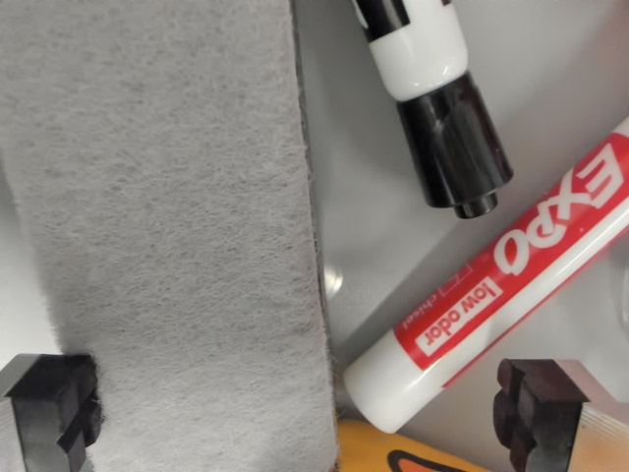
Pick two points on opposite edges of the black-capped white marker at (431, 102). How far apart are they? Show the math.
Physical size ≈ 1.6 cm
Edge pixels: (399, 114), (477, 86)
Size in pixels = √((477 - 399)² + (114 - 86)²) = 83 px
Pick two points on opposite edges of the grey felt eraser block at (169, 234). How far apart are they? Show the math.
Physical size ≈ 5.0 cm
Edge pixels: (34, 249), (313, 220)
Size in pixels = √((313 - 34)² + (249 - 220)²) = 281 px
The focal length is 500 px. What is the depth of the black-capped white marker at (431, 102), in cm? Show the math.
Depth = focal length × physical size / size in pixels = 500 × 1.6 / 83 = 9.6 cm
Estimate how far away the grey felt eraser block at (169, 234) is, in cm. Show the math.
Depth = focal length × physical size / size in pixels = 500 × 5.0 / 281 = 8.9 cm
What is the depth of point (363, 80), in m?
0.112
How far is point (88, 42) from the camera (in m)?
0.079
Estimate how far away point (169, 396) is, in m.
0.102
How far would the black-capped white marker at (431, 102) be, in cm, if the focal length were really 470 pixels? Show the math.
Depth = focal length × physical size / size in pixels = 470 × 1.6 / 83 = 9.1 cm
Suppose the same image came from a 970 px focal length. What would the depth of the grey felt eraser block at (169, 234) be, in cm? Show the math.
Depth = focal length × physical size / size in pixels = 970 × 5.0 / 281 = 17.3 cm
